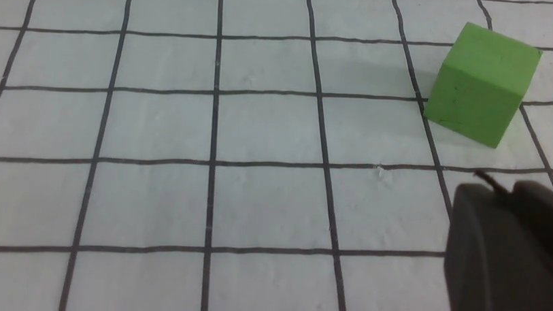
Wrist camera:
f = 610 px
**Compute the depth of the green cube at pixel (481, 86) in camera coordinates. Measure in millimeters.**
252 millimeters

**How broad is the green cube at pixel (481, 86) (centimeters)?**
3.4 centimeters

